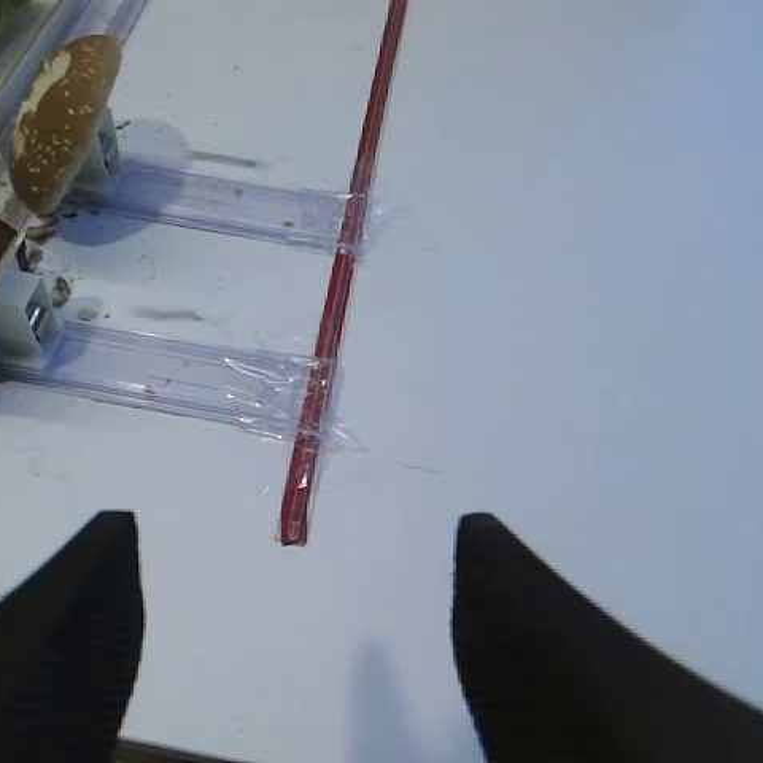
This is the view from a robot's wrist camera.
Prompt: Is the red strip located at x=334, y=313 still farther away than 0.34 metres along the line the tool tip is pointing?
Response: no

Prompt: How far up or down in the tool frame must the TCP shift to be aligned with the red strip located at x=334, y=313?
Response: 0.041 metres down

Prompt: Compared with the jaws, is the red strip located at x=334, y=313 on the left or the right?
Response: right

